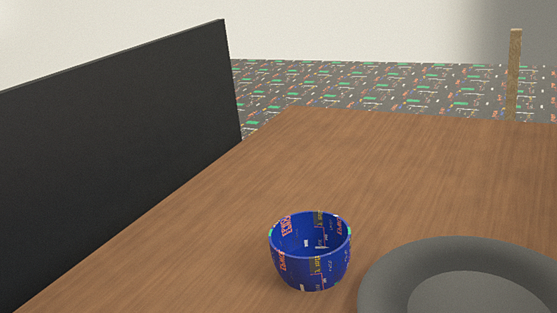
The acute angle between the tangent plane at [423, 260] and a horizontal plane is 13°.
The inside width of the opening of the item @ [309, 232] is 0.100 metres.
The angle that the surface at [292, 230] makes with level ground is 85°.
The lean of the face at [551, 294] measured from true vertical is 73°.
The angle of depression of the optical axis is 25°.
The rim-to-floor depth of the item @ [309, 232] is 0.051 metres.
